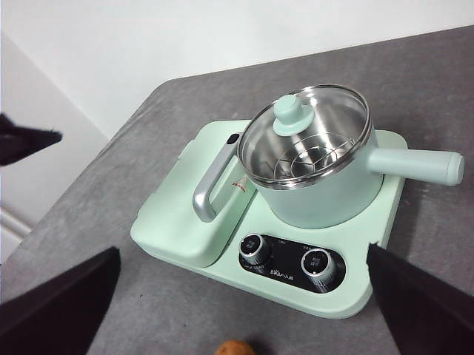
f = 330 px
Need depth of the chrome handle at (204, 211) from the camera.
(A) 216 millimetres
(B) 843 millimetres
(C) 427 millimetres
(C)
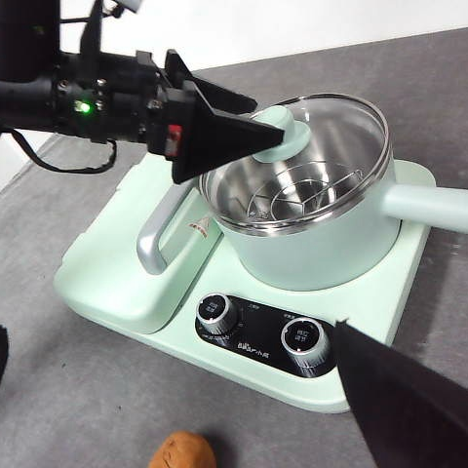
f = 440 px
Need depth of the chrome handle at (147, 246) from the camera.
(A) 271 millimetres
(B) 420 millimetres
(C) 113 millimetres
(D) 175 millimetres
(B)
